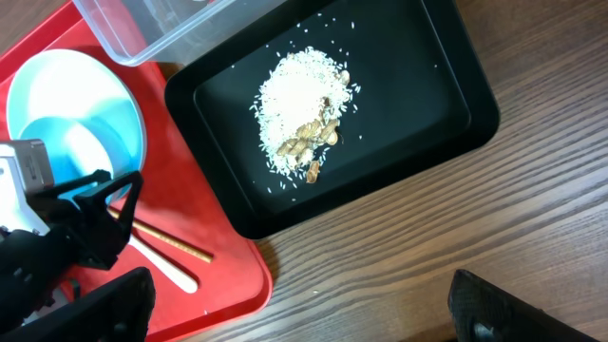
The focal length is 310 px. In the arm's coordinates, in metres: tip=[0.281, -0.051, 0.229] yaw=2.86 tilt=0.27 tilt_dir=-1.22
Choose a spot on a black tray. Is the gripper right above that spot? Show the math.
Black tray: pixel (425, 119)
Where the gripper would land: (338, 157)
Gap right in the image ≈ 0.083 m
Gap up in the image ≈ 0.042 m
Image right, in the arm's axes = (cos(yaw), sin(yaw)) = (cos(2.86), sin(2.86)) = (-0.961, 0.278)
Image up, in the arm's axes = (-sin(yaw), cos(yaw)) = (-0.278, -0.961)
Move = gap right × image right + gap up × image up = 0.083 × (-0.961, 0.278) + 0.042 × (-0.278, -0.961) = (-0.091, -0.017) m
Target = tip + move = (0.281, -0.051) + (-0.091, -0.017) = (0.190, -0.068) m
Length of the move = √((-0.091)² + (-0.017)²) = 0.093 m
Lined up (within 0.02 m)? 0.093 ≥ 0.02, so no
